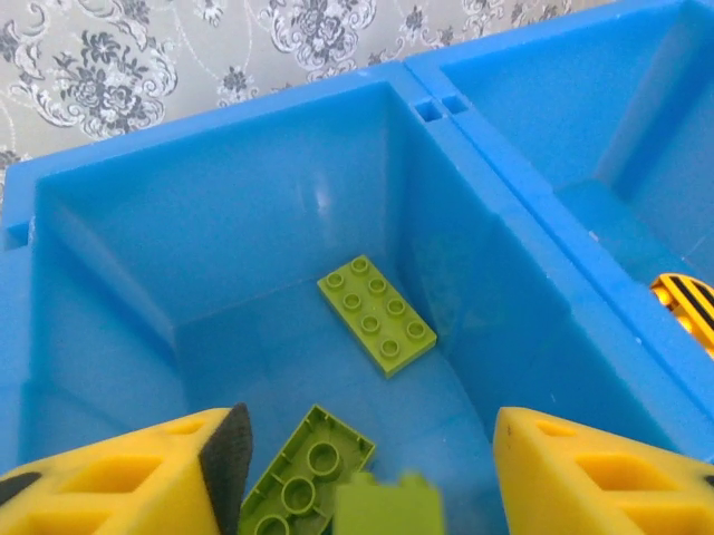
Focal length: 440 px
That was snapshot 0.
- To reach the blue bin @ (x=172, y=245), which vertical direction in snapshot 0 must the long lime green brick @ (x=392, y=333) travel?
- Up
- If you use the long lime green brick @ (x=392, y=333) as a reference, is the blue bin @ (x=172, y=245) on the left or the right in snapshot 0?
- Left
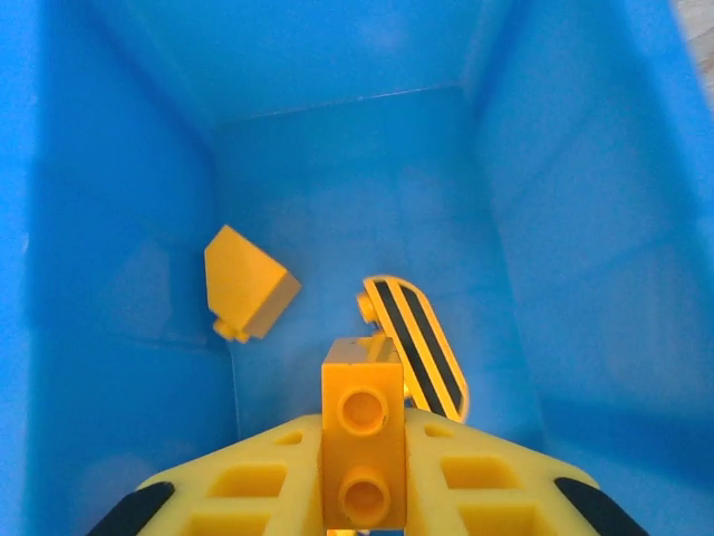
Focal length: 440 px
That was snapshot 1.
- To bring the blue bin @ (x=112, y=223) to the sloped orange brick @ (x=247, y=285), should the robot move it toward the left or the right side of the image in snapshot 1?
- Right
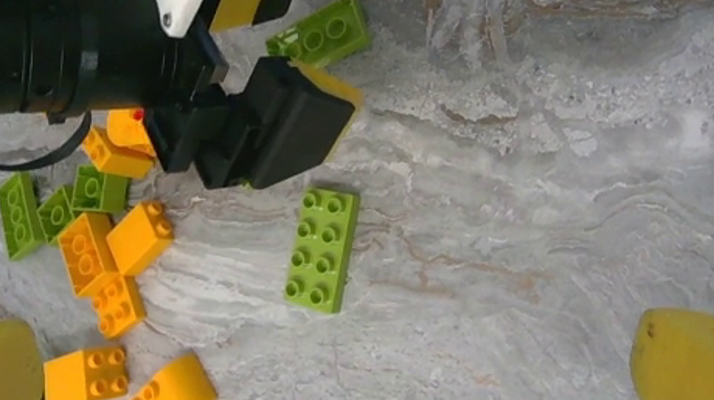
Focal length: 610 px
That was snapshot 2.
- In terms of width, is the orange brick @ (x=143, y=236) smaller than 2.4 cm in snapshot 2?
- No
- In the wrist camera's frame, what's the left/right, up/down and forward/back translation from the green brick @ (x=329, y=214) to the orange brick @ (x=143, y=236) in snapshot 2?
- Left: 12.0 cm, down: 2.4 cm, forward: 5.8 cm
